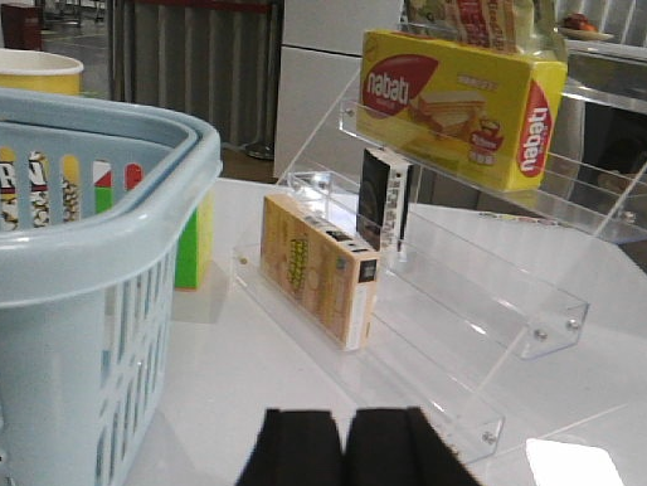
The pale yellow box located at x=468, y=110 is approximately 92 mm in width.
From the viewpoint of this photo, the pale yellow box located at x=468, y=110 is 466 mm away.
